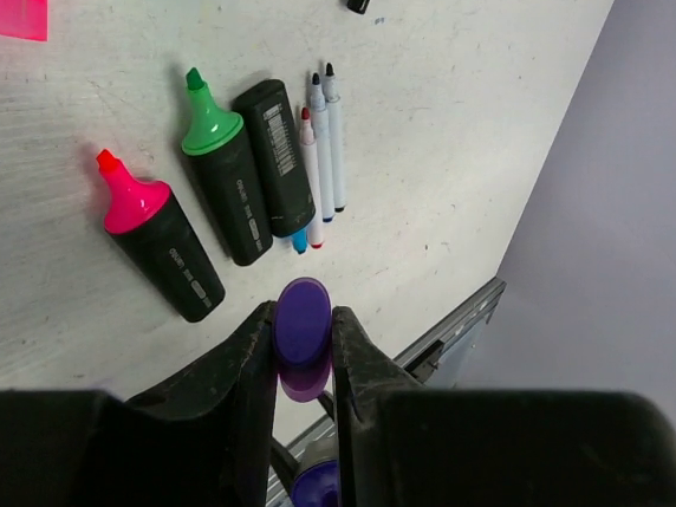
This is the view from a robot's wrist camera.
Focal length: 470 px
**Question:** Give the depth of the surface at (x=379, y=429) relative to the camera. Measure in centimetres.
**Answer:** 3.3

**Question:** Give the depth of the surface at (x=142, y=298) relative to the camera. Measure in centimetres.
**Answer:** 20.0

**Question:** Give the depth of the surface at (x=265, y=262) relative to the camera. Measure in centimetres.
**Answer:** 25.5

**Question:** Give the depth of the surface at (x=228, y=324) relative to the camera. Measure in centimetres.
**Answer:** 25.7

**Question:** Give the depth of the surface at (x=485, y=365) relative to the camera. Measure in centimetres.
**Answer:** 83.9

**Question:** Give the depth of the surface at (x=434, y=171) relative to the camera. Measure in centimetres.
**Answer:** 36.6

